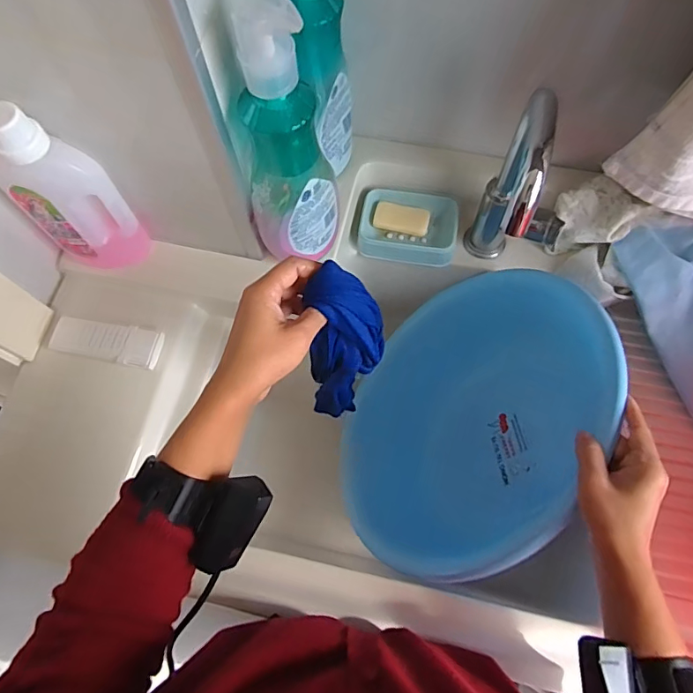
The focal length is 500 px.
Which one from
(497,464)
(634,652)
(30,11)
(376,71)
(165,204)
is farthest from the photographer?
(376,71)

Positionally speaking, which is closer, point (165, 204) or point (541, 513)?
point (541, 513)

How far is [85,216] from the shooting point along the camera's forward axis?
518 millimetres

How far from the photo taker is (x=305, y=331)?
377 mm

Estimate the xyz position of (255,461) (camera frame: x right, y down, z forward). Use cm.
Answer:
(-13.0, 16.4, 70.5)

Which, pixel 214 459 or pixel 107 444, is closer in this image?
pixel 214 459

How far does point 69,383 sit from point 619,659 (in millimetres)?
616

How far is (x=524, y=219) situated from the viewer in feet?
1.389

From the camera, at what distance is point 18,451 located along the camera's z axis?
571mm

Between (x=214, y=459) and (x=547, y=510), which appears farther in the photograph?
(x=547, y=510)

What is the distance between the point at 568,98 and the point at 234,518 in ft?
2.516

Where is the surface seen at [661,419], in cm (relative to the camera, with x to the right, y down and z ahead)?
(36.6, 8.4, 57.5)

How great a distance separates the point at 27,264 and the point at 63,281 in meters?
0.047

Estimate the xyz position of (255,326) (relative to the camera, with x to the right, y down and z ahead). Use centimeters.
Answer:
(-6.8, -1.5, 36.8)

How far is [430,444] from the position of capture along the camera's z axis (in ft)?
2.279

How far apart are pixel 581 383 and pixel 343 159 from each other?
0.394 meters

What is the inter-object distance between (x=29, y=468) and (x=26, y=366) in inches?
4.78

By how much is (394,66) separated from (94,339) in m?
0.651

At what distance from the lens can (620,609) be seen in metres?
0.379

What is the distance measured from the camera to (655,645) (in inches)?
14.16

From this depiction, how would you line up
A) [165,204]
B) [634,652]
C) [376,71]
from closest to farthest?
[634,652] < [165,204] < [376,71]

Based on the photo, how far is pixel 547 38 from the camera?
75.4 centimetres

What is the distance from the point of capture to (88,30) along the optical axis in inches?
20.85
